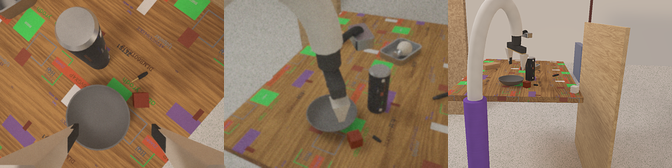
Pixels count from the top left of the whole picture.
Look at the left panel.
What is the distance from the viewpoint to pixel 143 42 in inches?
9.66

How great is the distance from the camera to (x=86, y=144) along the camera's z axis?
21.9 cm

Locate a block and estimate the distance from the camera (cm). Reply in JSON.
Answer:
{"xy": [140, 99], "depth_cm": 21.3}

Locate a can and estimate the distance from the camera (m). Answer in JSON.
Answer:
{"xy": [82, 36], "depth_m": 0.118}

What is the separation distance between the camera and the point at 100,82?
0.821 feet

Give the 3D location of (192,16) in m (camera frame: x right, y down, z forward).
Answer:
(0.181, -0.152, 0.239)

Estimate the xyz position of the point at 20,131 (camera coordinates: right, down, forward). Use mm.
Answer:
(-227, 118, 262)

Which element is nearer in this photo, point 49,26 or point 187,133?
point 187,133

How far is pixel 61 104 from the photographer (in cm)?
25.6

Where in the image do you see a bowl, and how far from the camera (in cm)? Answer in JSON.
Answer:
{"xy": [98, 117], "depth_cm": 24.4}

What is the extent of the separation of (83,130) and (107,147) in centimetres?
6.4

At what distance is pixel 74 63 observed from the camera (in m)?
0.257

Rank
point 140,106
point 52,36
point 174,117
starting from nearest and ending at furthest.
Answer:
1. point 140,106
2. point 174,117
3. point 52,36

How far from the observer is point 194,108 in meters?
0.232

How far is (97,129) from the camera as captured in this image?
0.242 meters

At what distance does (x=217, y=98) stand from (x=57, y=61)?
373 millimetres

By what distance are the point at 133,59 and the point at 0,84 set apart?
34.1cm

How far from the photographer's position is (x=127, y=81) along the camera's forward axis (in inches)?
9.65

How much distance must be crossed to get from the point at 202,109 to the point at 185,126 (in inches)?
2.04

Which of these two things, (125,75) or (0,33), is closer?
(125,75)

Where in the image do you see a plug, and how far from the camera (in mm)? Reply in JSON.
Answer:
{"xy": [140, 76], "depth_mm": 234}
